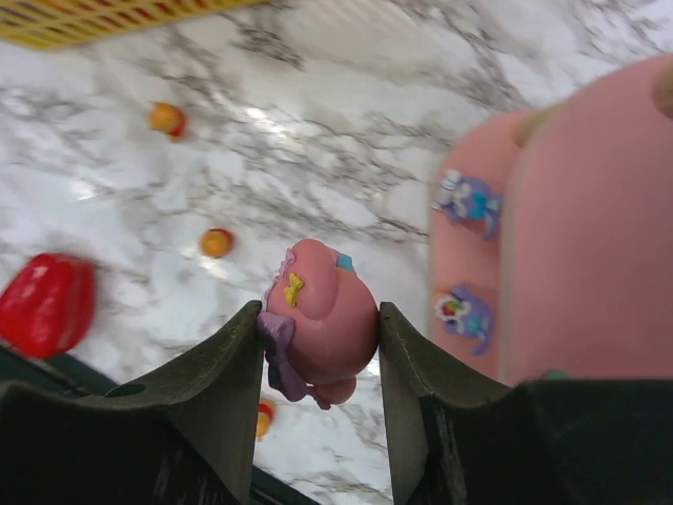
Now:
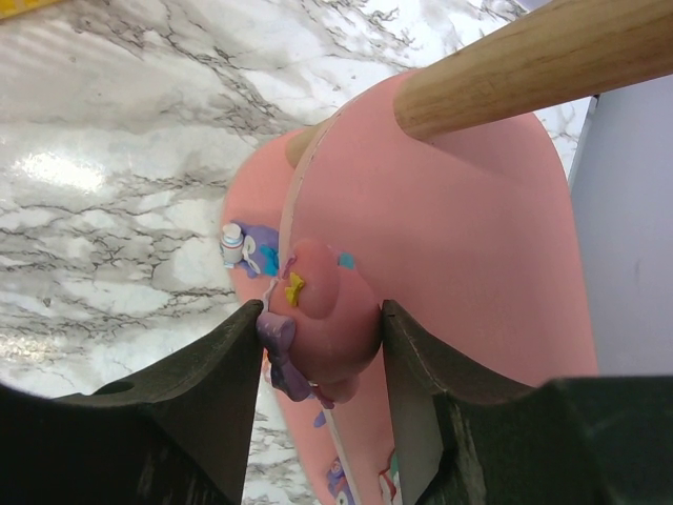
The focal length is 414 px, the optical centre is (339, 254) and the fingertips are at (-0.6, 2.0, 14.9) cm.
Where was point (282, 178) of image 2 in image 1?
[501, 149]
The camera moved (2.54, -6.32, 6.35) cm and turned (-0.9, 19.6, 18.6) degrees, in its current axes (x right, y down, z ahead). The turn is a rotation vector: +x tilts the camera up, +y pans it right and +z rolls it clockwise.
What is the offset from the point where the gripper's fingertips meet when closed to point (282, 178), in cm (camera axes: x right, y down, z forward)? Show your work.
Same point in image 1: (501, 149)
Lens distortion: small
With the camera's turn undone = (501, 149) rotated by (0.9, -19.6, -18.6) degrees = (315, 126)
Parallax in y = 126 - 178 = -52 px
Pixels from centre = 126 - 254 = -128 px
Depth = (focal length · move down - pixels from centre · move ahead) / parallax = (414 · (-6.32) - (-128) · 6.35) / (-52) = (-2616.48 - (-812.8)) / (-52) = -1803.68 / (-52) = 34.7 cm
Right of the camera = (x - centre x) · depth / focal length = (282 - 339) · 34.7 / 414 = -4.8 cm
Down from the camera = (y - centre y) · depth / focal length = (178 - 254) · 34.7 / 414 = -6.4 cm
From the fingertips = (right, down, depth) - fingertips = (-4.8, -6.4, 34.7) - (-0.6, 2.0, 14.9) = (-4.2, -8.4, 19.8) cm
Between the fingers? no
